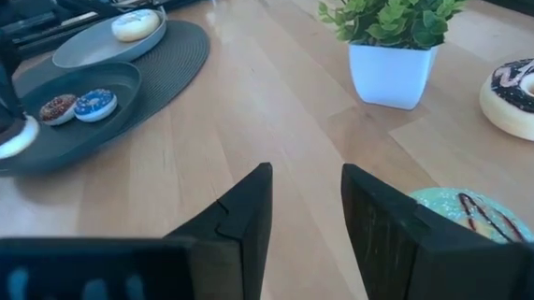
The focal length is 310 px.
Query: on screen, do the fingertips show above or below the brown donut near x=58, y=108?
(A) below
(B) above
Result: A
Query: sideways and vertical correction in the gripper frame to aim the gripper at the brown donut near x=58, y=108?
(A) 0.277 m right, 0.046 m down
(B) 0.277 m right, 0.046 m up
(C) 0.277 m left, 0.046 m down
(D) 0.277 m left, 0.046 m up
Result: C
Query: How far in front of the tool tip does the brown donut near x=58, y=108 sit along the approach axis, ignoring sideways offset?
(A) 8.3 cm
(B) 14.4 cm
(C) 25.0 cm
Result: C
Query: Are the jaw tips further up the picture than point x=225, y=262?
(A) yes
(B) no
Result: A
